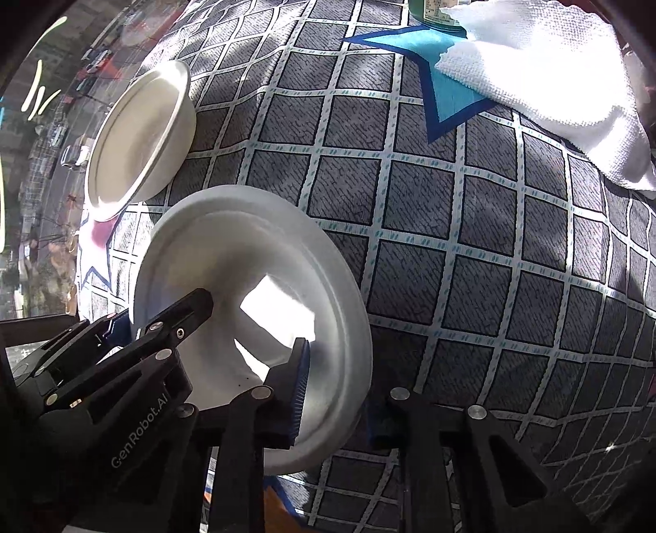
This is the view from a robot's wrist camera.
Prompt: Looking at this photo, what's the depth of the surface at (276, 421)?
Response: Roughly 6.5 cm from the viewpoint.

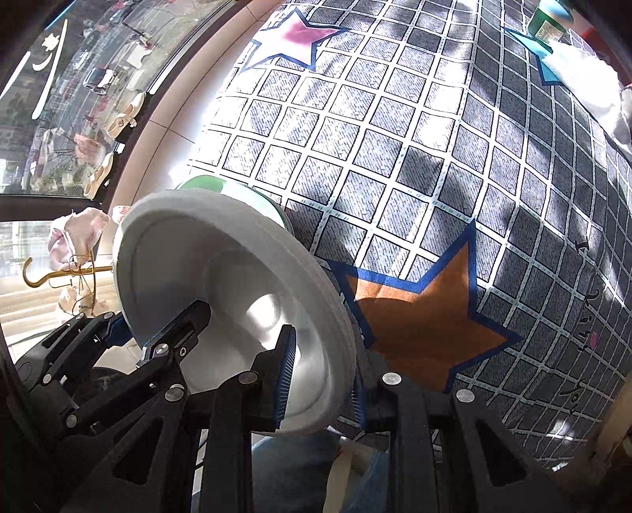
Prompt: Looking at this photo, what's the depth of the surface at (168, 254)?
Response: Roughly 12.7 cm from the viewpoint.

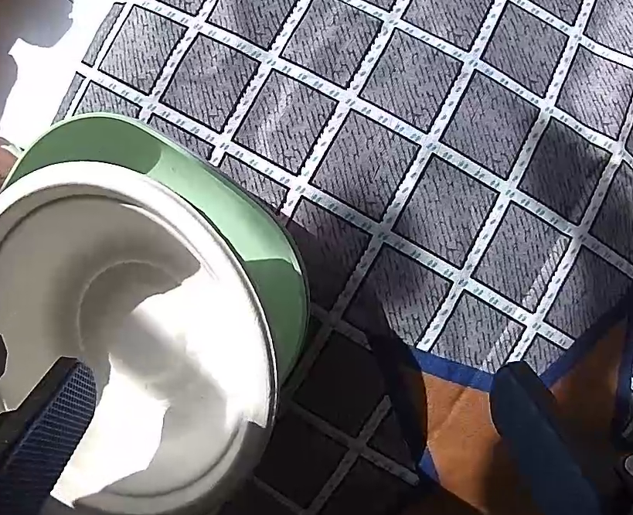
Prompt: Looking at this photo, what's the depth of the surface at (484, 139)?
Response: Roughly 17.3 cm from the viewpoint.

